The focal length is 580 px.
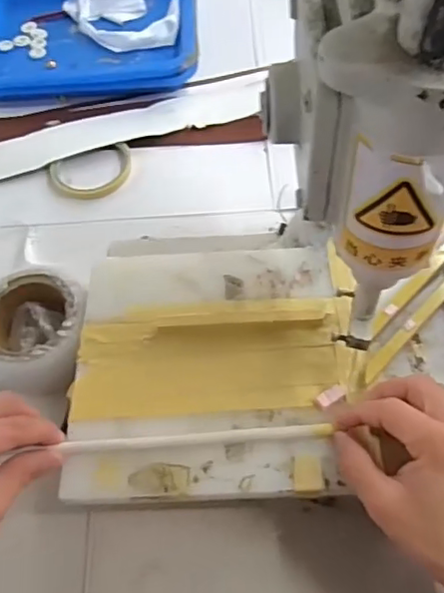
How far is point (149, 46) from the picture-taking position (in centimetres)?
69.1

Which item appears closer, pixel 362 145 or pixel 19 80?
pixel 362 145

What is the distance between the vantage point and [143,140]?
0.641m

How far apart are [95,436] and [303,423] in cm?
14.8

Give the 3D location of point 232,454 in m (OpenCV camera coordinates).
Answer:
(0.008, 0.110, 0.419)

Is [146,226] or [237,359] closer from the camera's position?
[237,359]

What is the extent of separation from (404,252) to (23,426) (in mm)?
274

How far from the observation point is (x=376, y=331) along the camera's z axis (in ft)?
1.482

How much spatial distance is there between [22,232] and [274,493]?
1.188ft

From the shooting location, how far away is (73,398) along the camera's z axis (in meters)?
0.452

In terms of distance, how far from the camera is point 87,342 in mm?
466

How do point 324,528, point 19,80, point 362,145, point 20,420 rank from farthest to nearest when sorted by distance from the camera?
point 19,80 > point 324,528 > point 20,420 > point 362,145

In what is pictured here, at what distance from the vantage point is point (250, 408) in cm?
43.9

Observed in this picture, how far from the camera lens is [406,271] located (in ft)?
1.024

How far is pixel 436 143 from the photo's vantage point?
0.232 m

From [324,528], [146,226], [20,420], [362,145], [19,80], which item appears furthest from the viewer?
[19,80]

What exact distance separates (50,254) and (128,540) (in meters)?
0.278

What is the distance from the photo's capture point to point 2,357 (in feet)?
1.571

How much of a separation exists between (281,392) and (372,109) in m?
0.261

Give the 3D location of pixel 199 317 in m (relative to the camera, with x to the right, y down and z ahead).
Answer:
(-0.018, 0.017, 0.470)

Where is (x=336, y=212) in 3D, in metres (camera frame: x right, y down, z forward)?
(0.060, -0.044, 0.303)

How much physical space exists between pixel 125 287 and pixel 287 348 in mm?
140
